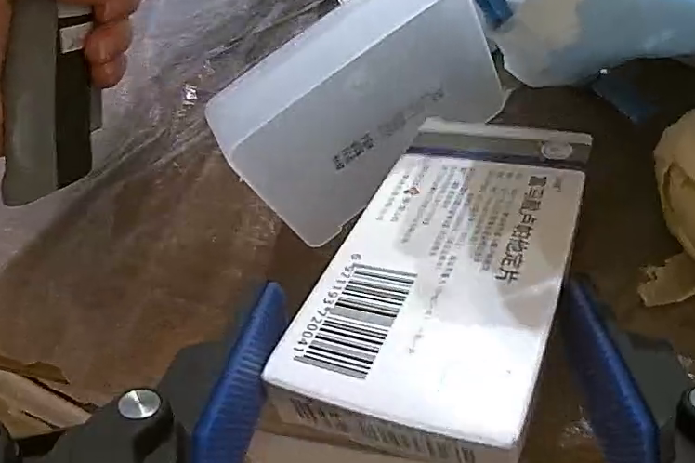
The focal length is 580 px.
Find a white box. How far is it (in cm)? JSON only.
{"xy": [414, 348], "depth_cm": 10.4}
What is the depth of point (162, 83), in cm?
27.9
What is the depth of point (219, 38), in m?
0.286
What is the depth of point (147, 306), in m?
0.190
